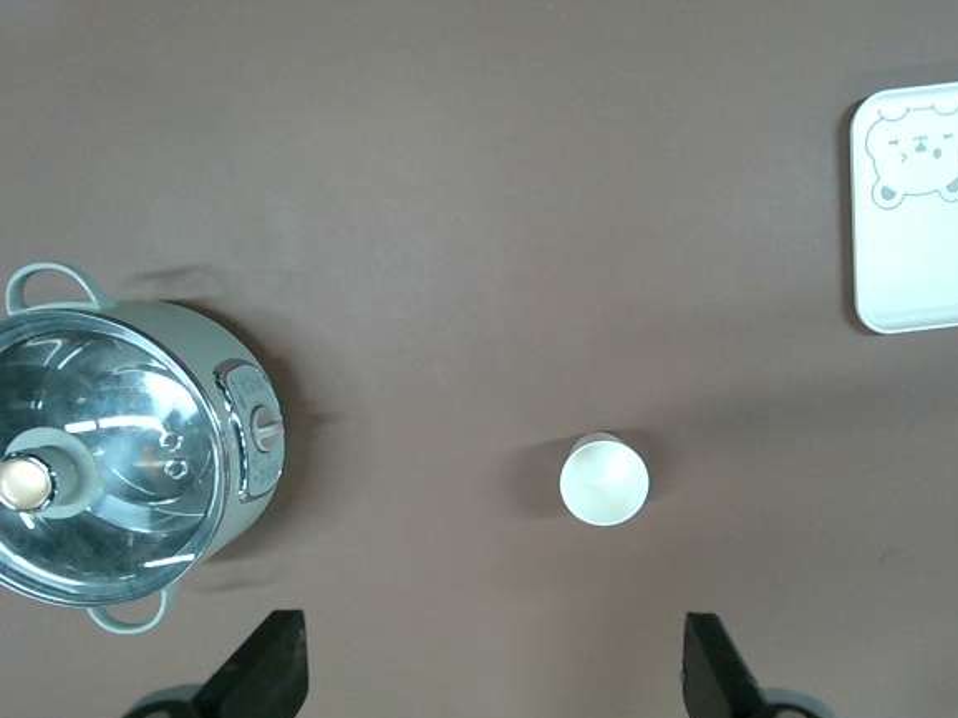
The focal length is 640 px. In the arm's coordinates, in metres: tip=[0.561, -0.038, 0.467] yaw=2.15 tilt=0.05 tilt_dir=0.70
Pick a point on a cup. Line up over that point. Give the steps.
Cup: pixel (605, 473)
Where the gripper would land: (522, 404)
Error right in the image ≈ 0.071 m
Error up in the image ≈ -0.052 m
Image right, in the arm's axes = (cos(yaw), sin(yaw)) = (cos(2.15), sin(2.15)) = (-0.547, 0.837)
Image up, in the arm's axes = (-sin(yaw), cos(yaw)) = (-0.837, -0.547)
Move = error right · image right + error up · image up = 0.071 · (-0.547, 0.837) + (-0.052) · (-0.837, -0.547) = (0.005, 0.088) m
Goal = tip + move = (0.561, -0.038) + (0.005, 0.088) = (0.566, 0.050) m
Distance to move = √(0.005² + 0.088²) = 0.088 m
Lined up before the move (within 0.02 m)? 0.088 ≥ 0.02, so no
